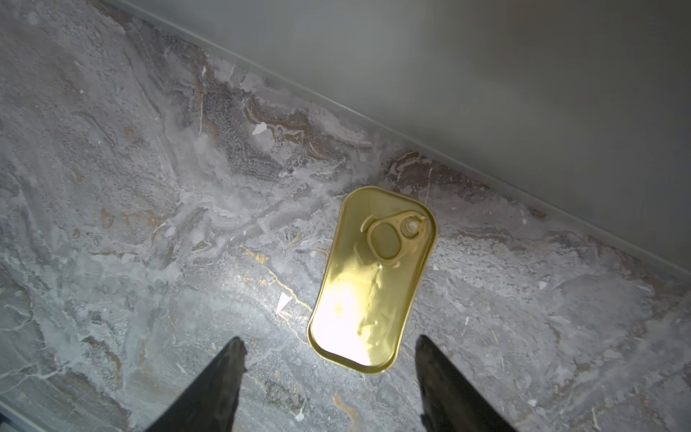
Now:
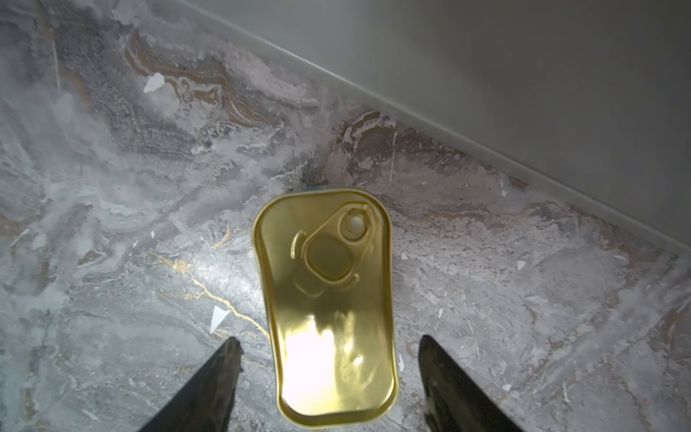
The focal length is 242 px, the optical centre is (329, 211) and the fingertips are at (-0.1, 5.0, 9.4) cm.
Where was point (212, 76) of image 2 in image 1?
[299, 124]
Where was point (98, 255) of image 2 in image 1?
[206, 244]
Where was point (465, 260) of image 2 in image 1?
[489, 275]
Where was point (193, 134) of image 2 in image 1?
[281, 163]
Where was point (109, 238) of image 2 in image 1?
[215, 233]
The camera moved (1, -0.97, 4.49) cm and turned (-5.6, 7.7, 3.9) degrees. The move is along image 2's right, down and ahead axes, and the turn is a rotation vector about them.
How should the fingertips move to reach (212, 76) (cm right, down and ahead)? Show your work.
Same point in image 1: (299, 124)
Lens distortion: small
Corrected for the turn = (299, 124) rotated by (5.6, -7.7, -3.9) degrees = (256, 97)
Shift in x = 256 - 212 = 44 px
Pixels from centre = 256 - 329 = -73 px
Depth = (focal length * move right - pixels from centre * move ahead) / shift = (242 * 1 - (-73) * 4.49) / 44 = (242 - (-327.77)) / 44 = 569.77 / 44 = 12.9 cm
Right of the camera: about -6.2 cm
Down from the camera: about -6.7 cm
Offset = (right, down, depth) - fingertips = (-6.2, -6.7, 12.9) - (-0.1, 5.0, 9.4) = (-6.1, -11.7, 3.5) cm
Would closing now pinch that exact spot? no
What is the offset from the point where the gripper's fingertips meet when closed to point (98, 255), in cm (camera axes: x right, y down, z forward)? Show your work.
Same point in image 1: (206, 244)
Lens distortion: small
Corrected for the turn = (206, 244) rotated by (5.6, -7.7, -3.9) degrees = (165, 232)
Shift in x = 165 - 98 = 67 px
Pixels from centre = 165 - 329 = -164 px
Depth = (focal length * move right - pixels from centre * move ahead) / shift = (242 * 1 - (-164) * 4.49) / 67 = (242 - (-736.36)) / 67 = 978.36 / 67 = 14.6 cm
Right of the camera: about -13.9 cm
Down from the camera: about 2.5 cm
Offset = (right, down, depth) - fingertips = (-13.9, 2.5, 14.6) - (-0.1, 5.0, 9.4) = (-13.8, -2.5, 5.2) cm
Would closing now pinch that exact spot? no
